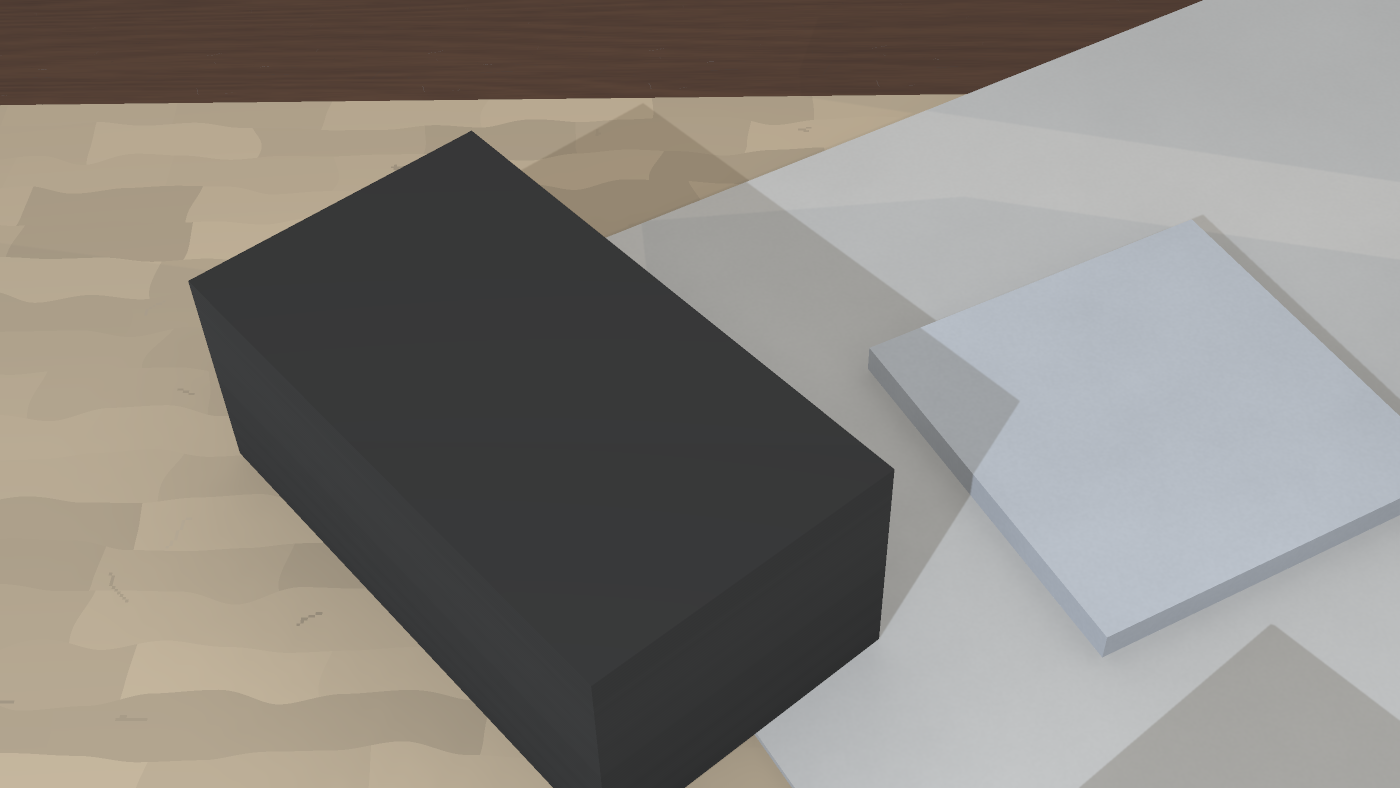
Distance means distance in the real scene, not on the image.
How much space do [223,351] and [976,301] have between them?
0.483ft

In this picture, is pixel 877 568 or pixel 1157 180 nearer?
pixel 877 568

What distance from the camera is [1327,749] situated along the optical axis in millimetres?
303

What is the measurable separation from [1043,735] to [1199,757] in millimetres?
25

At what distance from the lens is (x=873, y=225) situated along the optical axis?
0.39 metres

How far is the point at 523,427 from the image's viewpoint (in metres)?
0.29

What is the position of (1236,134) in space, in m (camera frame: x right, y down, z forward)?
(0.117, -0.057, 0.408)

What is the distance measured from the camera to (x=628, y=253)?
38.6 centimetres

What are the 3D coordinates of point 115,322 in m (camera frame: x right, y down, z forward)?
(-0.118, -0.014, 0.376)

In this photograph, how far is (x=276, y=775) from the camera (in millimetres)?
305

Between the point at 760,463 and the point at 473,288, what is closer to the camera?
the point at 760,463

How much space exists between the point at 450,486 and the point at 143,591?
0.255ft

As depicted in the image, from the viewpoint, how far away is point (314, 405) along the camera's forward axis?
29.8 cm

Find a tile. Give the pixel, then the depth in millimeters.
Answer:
[1149, 431], 343 millimeters

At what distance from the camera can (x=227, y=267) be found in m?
0.32

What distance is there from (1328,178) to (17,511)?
27.3cm

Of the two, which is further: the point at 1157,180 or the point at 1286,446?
the point at 1157,180

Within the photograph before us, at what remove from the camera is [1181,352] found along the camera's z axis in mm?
356
